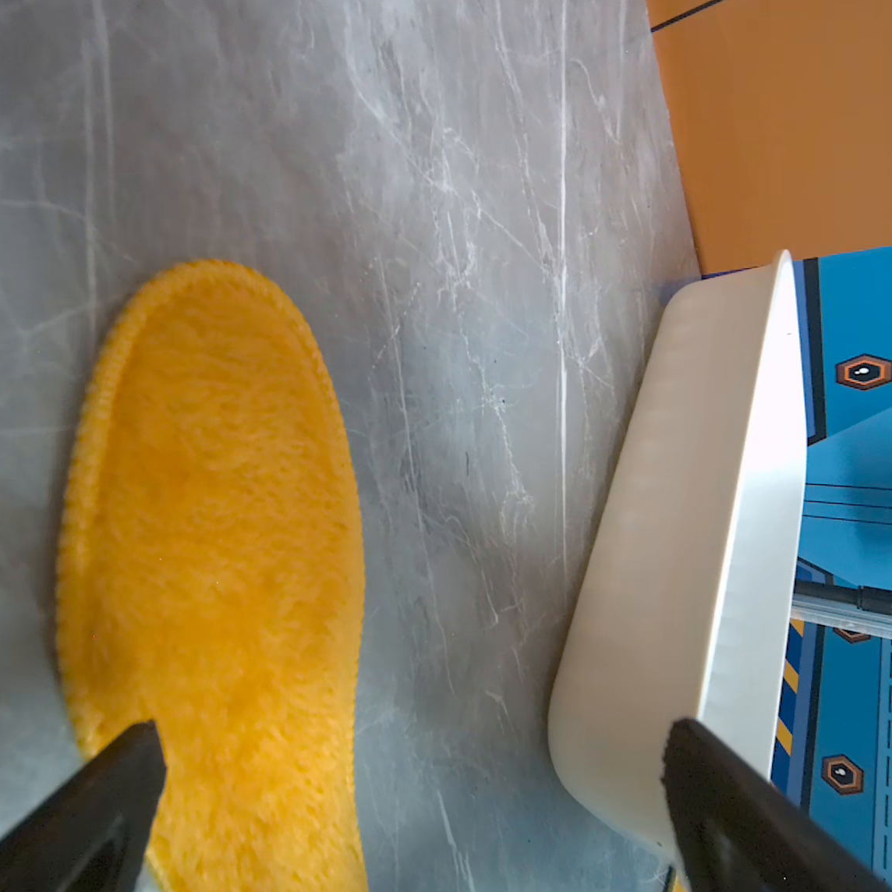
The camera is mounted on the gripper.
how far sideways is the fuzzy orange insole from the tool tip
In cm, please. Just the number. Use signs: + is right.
-4.9
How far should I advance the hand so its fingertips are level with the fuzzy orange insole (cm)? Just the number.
3.6
